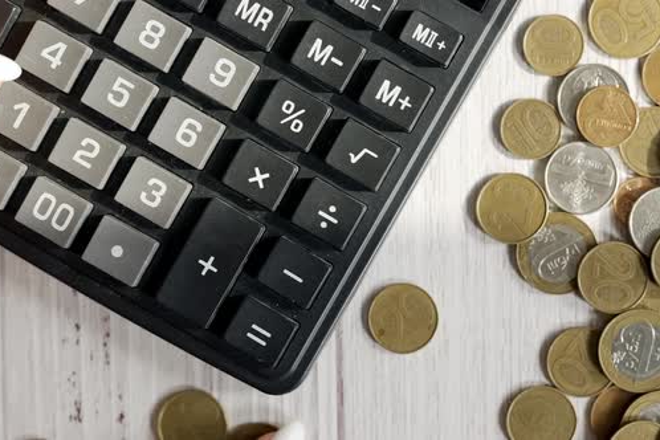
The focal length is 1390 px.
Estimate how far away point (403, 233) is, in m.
0.399
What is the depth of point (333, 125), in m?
0.346
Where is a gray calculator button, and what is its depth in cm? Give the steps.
Location: (187, 133)
Endpoints: (159, 117), (215, 147)
Span in pixels = sqrt((215 - 159)^2 + (147 - 117)^2) = 64 px
Real span ≈ 1.6 cm
Depth = focal length * real span / span in pixels = 1390 * 1.6 / 64 = 34.8 cm
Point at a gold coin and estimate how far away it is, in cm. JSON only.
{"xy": [640, 351], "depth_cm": 40.8}
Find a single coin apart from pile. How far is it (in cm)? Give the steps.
Location: (403, 318)
Endpoints: (373, 301), (434, 334)
Span in pixels = sqrt((434 - 373)^2 + (334 - 301)^2) = 69 px
Real span ≈ 2.0 cm
Depth = focal length * real span / span in pixels = 1390 * 2.0 / 69 = 40.3 cm
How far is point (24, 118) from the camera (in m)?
0.342
